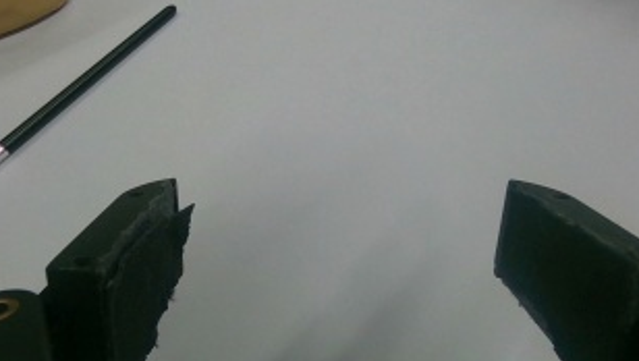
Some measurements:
Estimate the distance between the camera and the brush near 17,142. Tell me briefly.

Somewhere near 18.1 cm.

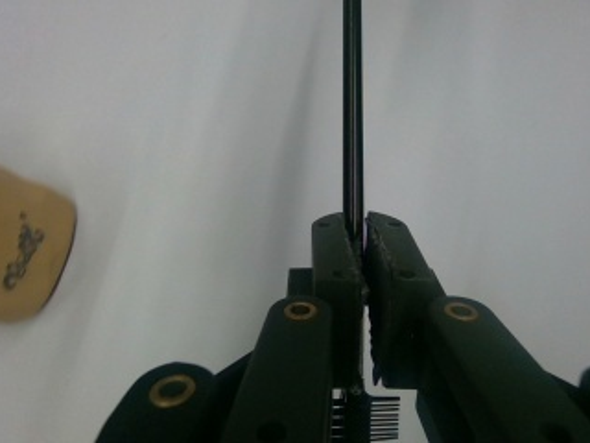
Estimate the distance between the camera and the rod near 353,111. Tell me briefly.

Somewhere near 10.9 cm.

